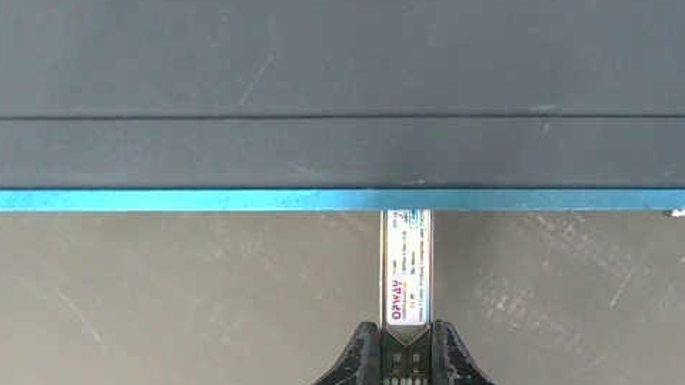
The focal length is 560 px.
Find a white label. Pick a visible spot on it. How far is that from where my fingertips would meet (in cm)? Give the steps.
Where the fingertips would meet: pixel (410, 334), depth: about 14.9 cm
White label: pixel (406, 238), depth: about 14.2 cm
Ahead = object depth - fingertip depth = 14.2 - 14.9 = -0.7 cm
Right of the fingertips: about -0.1 cm
Down from the fingertips: about -2.5 cm
Total distance = sqrt(ahead^2 + right^2 + down^2) = sqrt((-0.7)^2 + (-0.1)^2 + (-2.5)^2) = 2.6 cm
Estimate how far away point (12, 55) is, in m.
0.118
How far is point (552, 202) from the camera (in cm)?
12.6
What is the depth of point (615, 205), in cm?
12.7
